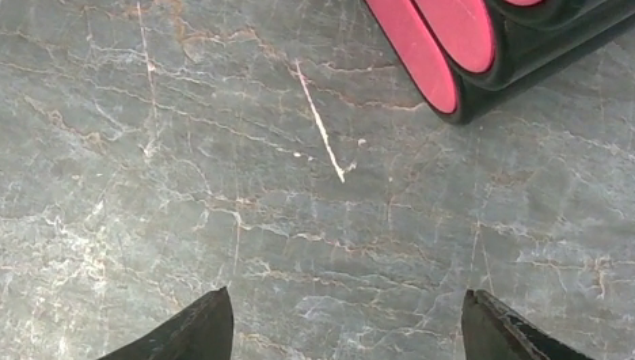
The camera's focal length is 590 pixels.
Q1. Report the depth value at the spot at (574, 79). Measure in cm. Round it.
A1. About 32 centimetres

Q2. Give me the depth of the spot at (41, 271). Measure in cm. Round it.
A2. About 30 centimetres

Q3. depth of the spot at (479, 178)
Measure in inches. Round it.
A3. About 12 inches

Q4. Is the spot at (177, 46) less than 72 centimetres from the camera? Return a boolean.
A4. True

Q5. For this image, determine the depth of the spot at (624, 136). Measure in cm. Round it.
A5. About 31 centimetres

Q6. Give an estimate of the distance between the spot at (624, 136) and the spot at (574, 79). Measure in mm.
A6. About 41 millimetres

